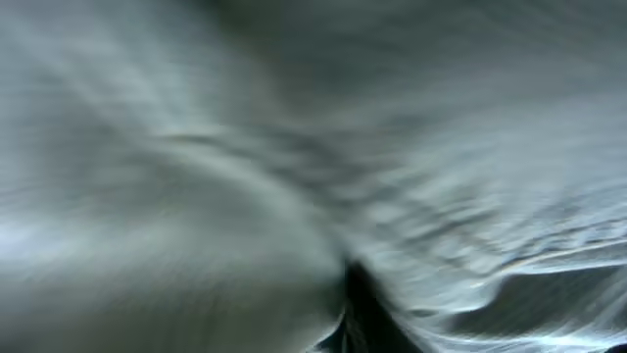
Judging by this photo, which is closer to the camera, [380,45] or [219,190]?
[380,45]

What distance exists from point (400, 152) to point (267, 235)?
52mm

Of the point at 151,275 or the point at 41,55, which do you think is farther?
the point at 151,275

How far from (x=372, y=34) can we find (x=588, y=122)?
0.242ft

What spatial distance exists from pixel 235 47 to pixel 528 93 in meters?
0.076

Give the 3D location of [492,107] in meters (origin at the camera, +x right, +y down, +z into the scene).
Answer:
(0.049, -0.019, 0.086)

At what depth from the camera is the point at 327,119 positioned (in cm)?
8.4

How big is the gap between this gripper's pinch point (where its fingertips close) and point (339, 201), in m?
0.029

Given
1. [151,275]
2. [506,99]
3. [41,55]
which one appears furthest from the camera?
[151,275]

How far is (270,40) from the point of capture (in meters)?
0.066

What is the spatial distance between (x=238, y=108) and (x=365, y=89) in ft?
0.106

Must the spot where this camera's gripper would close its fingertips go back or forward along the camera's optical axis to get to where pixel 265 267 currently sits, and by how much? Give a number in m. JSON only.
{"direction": "forward", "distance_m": 0.019}

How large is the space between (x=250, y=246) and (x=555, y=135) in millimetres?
104

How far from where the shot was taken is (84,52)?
2.57 inches

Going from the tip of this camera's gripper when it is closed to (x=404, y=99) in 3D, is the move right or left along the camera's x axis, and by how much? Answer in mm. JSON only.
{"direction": "right", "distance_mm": 24}

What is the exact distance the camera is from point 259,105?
0.263 ft

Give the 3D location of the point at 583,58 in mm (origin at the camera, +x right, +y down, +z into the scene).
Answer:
(66, -29, 77)

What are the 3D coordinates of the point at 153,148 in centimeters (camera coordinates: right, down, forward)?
(-4.5, -0.8, 8.7)

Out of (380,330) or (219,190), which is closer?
(380,330)

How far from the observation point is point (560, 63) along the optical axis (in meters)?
0.078

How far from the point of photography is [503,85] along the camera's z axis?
8.2cm

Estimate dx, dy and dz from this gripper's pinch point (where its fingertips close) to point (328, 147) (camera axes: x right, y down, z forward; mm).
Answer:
(5, -42, -5)

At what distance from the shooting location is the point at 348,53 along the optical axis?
7.0 centimetres

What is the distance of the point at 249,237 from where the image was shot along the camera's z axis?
0.358 ft

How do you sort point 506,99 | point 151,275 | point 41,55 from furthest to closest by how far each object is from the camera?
point 151,275, point 506,99, point 41,55

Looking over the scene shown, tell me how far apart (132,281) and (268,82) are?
8.4cm

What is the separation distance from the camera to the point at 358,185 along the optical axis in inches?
3.99
